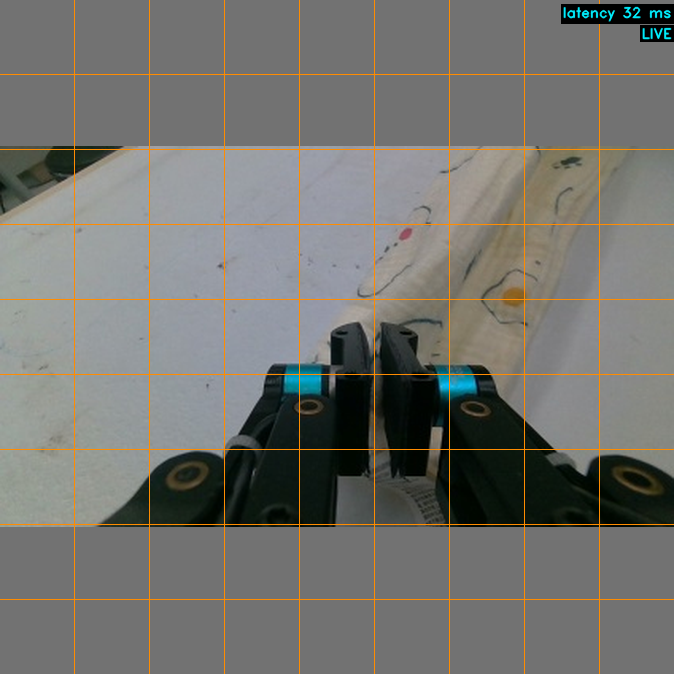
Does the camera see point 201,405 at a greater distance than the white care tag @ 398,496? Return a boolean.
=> true
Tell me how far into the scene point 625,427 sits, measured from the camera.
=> 12.4 cm
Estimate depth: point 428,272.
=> 13.2 cm
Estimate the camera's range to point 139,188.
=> 31.2 cm
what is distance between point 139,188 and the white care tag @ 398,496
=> 34.1 cm
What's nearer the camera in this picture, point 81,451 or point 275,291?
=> point 81,451
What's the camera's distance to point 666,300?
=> 15.5 cm
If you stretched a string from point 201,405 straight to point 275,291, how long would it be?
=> 7.6 cm
